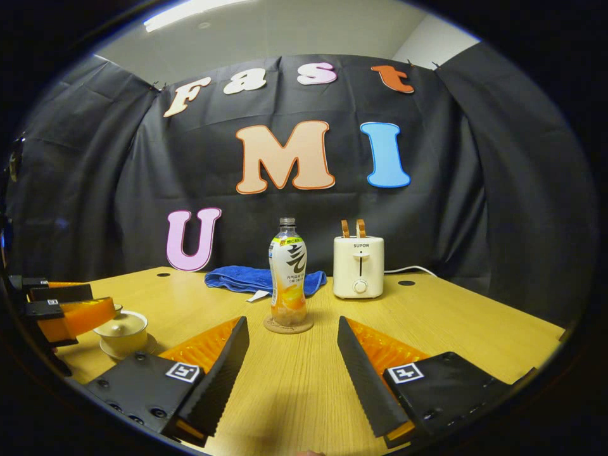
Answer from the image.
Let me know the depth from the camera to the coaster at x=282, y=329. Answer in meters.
0.319
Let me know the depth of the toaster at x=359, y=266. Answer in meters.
0.455
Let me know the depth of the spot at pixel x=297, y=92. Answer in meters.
0.750
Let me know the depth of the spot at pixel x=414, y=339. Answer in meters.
0.247
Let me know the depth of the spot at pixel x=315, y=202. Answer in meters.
0.735
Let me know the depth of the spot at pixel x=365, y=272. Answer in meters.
0.452
